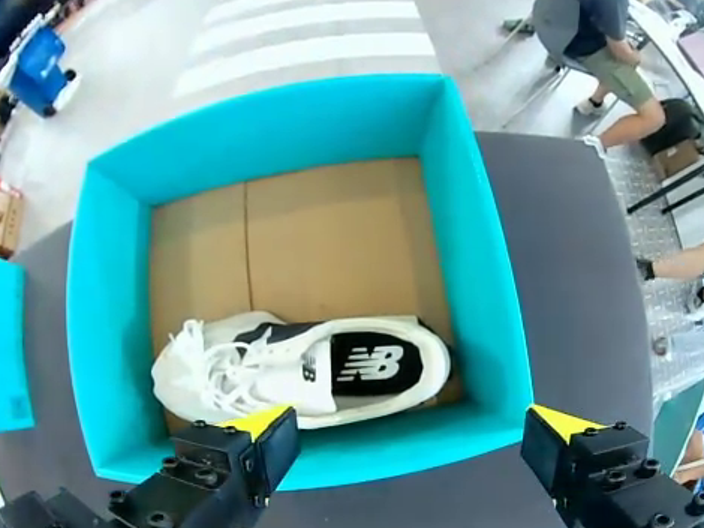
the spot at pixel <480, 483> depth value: 273 mm
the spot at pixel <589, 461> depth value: 50 mm
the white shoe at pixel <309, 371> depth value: 216 mm
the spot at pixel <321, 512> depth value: 274 mm
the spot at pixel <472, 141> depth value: 219 mm
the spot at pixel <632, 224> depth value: 1140 mm
